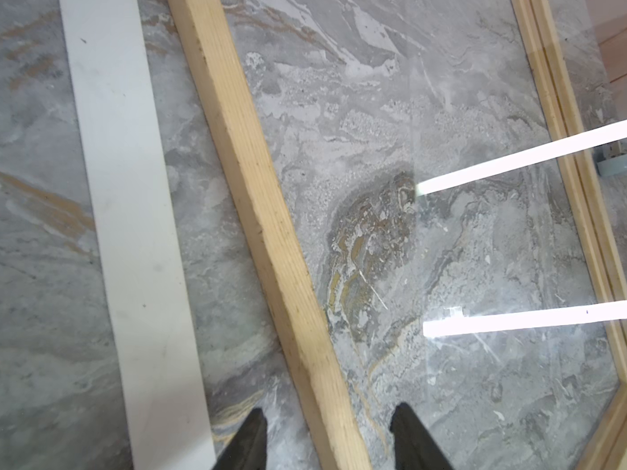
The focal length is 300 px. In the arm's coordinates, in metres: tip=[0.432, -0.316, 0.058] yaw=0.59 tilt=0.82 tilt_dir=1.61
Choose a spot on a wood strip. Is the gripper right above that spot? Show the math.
Wood strip: at (310, 360)
Where the gripper would land: (279, 396)
Error right in the picture ≈ 0.006 m
Error up in the picture ≈ 0.016 m
Picture right, in the arm's axes = (cos(yaw), sin(yaw)) = (cos(0.59), sin(0.59)) = (0.831, 0.556)
Picture up, in the arm's axes = (-sin(yaw), cos(yaw)) = (-0.556, 0.831)
Move = error right * picture right + error up * picture up = 0.006 * (0.831, 0.556) + 0.016 * (-0.556, 0.831) = (-0.004, 0.017) m
Goal = tip + move = (0.432, -0.316) + (-0.004, 0.017) = (0.428, -0.299) m
Length of the move = sqrt((-0.004)^2 + 0.017^2) = 0.017 m
Lined up (within 0.02 m)? 0.017 < 0.02, so yes
